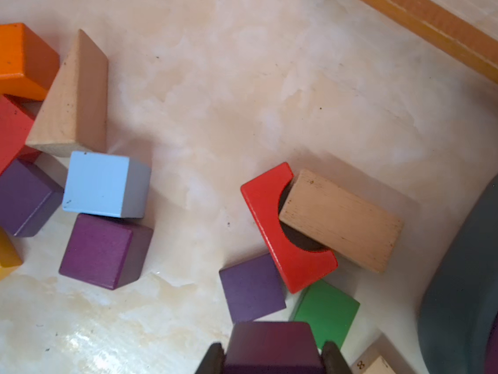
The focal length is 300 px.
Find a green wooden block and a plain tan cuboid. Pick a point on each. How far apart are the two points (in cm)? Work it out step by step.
Green wooden block: pixel (326, 311), depth ≈ 16.1 cm
Plain tan cuboid: pixel (341, 217), depth ≈ 15.4 cm
Offset in the image plane ≈ 4.8 cm
Depth offset = 16.1 - 15.4 = 0.7 cm
Straight-line distance = √(offset in the image plane² + depth offset²) = √(4.8² + 0.7²) = 4.9 cm
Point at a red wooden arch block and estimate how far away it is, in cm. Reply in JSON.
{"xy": [279, 238], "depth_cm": 15.2}
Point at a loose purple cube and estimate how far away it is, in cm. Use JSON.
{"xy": [251, 287], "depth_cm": 16.1}
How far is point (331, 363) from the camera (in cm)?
8.5
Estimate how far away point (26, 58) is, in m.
0.158
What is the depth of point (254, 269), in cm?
16.3
